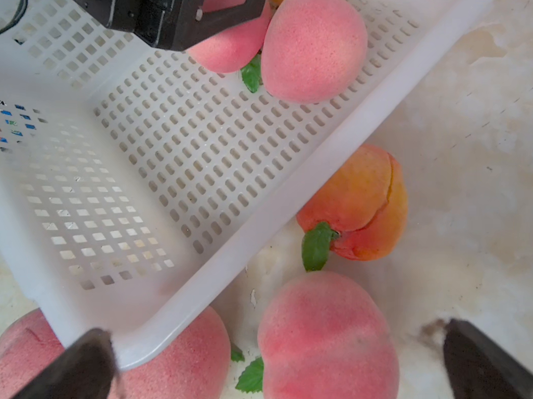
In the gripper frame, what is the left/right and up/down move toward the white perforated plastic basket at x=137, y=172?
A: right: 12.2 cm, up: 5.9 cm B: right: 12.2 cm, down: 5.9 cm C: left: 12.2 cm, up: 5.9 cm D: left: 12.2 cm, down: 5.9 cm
D
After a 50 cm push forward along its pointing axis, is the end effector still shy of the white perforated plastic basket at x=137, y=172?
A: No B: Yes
A
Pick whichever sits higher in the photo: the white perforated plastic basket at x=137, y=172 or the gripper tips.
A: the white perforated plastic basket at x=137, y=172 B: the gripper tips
A
